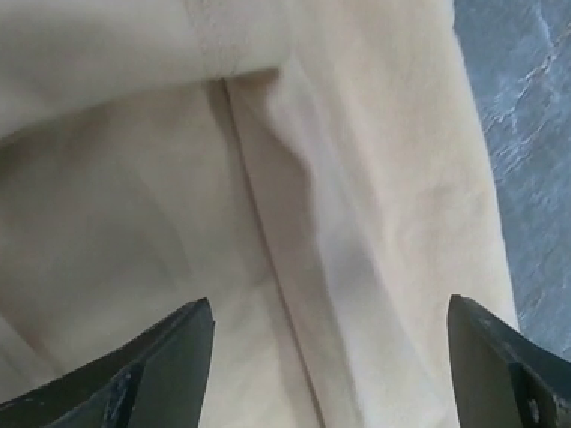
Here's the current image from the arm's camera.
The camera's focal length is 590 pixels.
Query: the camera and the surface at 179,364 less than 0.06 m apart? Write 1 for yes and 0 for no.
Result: 0
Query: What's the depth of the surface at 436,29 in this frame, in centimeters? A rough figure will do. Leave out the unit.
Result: 18
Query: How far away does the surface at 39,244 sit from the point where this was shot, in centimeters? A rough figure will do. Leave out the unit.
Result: 13
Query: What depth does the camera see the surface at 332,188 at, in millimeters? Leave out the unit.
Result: 160
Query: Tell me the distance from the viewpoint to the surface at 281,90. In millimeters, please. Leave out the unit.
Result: 146
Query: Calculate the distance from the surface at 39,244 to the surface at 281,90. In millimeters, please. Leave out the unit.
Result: 65
